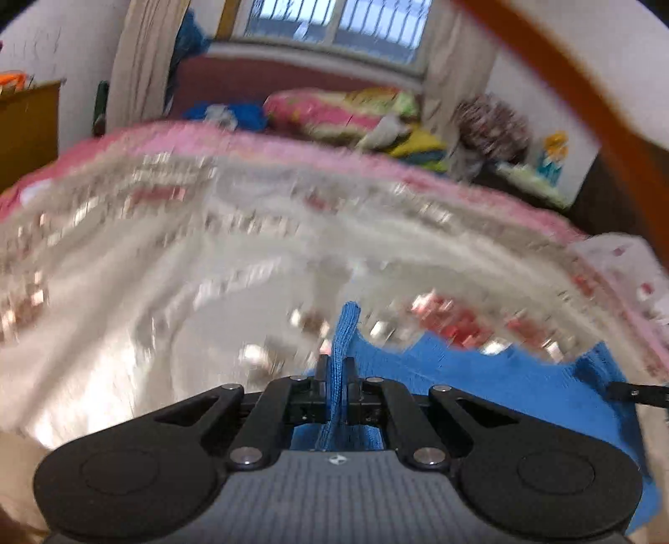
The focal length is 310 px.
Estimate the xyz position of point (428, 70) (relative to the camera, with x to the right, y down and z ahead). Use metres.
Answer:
(0.566, -1.370, 1.529)

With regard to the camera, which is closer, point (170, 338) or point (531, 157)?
point (170, 338)

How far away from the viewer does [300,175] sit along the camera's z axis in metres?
0.60

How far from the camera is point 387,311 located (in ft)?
1.05

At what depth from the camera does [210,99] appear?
4.986 feet

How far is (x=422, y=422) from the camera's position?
74 millimetres

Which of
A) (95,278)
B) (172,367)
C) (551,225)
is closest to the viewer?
(172,367)

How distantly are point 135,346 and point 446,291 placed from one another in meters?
0.35

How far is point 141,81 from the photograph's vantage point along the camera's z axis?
4.171 ft

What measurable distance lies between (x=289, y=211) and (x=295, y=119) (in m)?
1.15

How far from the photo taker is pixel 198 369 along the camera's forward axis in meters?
0.20

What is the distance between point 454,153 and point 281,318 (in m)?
1.86

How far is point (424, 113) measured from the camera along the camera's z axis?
166.7 centimetres

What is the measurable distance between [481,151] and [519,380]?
172.0 centimetres

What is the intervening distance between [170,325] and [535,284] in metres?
0.57

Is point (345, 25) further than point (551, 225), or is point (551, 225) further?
point (345, 25)

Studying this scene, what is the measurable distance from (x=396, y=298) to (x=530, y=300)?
262 mm

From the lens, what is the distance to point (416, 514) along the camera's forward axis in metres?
0.04

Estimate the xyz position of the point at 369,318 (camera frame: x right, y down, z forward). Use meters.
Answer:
(0.031, 0.026, 0.306)

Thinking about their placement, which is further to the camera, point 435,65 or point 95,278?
point 435,65

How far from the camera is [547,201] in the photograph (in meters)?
1.22

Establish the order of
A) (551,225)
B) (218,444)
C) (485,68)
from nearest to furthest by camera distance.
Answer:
(218,444), (551,225), (485,68)

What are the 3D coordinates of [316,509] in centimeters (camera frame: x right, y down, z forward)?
(-0.4, 3.8, 4.5)
